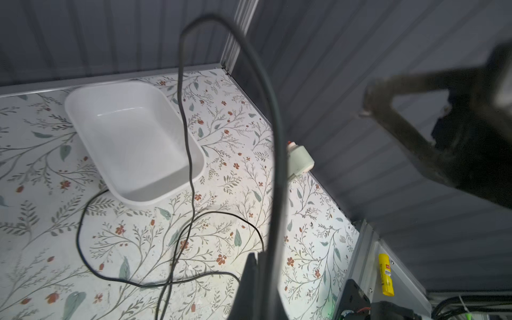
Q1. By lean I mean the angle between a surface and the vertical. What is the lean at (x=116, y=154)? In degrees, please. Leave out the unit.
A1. 89

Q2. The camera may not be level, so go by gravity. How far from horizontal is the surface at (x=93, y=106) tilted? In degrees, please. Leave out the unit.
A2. 77

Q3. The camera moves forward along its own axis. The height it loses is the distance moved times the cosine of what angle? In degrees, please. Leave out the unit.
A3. 43

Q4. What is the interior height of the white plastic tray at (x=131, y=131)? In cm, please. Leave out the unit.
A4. 6.2

